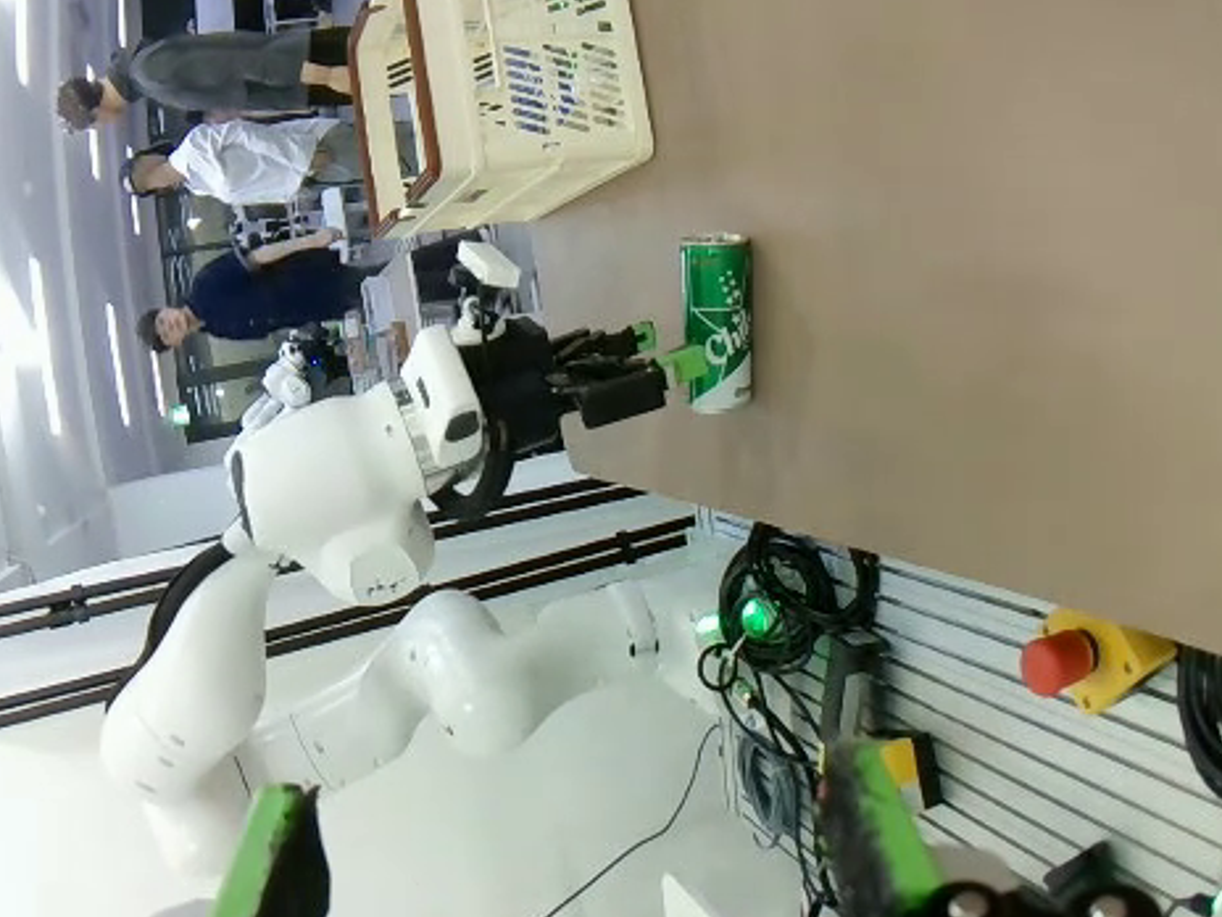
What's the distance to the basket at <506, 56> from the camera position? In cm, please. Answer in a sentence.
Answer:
The basket at <506, 56> sits 74.0 cm from the camera.
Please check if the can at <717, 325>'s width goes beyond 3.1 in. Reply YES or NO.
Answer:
NO
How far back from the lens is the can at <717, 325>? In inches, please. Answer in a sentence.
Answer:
The can at <717, 325> appears at a camera distance of 27.9 in.
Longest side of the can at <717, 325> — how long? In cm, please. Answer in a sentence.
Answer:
The estimate for the length of the can at <717, 325> is 13.7 cm.
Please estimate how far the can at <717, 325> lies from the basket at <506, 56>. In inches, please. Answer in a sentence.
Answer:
Measured in 3D, the distance from the can at <717, 325> to the basket at <506, 56> is 11.8 in.
